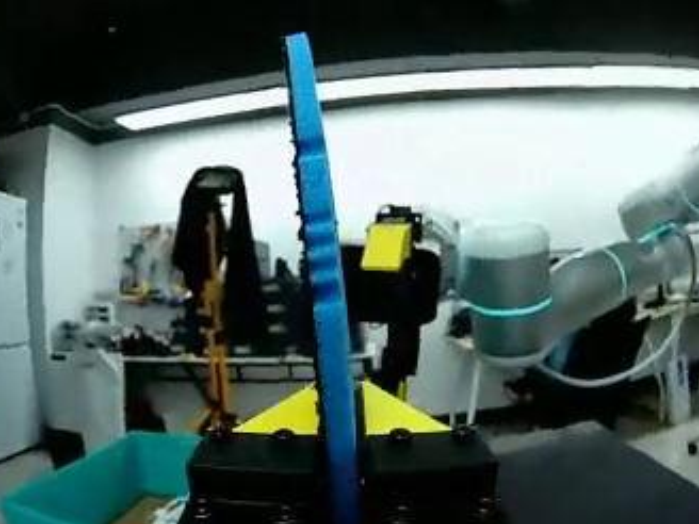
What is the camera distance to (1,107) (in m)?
2.659

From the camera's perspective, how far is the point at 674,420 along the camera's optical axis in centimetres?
223.3

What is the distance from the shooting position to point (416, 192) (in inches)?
125.44

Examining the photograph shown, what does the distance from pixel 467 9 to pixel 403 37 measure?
0.553m

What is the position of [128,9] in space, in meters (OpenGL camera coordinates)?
(-1.695, 1.882, -2.737)

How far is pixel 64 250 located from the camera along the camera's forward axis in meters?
3.016

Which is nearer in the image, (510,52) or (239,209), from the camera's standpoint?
(239,209)

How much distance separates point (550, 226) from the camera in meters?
3.079

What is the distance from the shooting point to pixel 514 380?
3.028m

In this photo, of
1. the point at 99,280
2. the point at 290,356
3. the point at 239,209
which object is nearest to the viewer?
the point at 239,209

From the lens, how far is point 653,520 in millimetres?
458

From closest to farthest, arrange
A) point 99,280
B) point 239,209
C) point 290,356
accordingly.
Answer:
point 239,209
point 290,356
point 99,280

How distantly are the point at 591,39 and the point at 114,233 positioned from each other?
417.0cm

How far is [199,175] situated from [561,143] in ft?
8.563

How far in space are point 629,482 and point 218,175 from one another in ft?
7.616

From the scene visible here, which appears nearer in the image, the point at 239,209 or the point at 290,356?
the point at 239,209

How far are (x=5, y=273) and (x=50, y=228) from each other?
537 mm

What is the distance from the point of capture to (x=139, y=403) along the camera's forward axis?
316.8 cm

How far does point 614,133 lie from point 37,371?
480.5cm

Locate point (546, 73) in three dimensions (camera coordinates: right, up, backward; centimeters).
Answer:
(146.3, 135.1, -287.5)

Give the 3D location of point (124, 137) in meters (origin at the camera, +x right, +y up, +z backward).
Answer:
(-1.970, 1.050, -3.479)

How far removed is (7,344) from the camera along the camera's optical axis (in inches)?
94.57
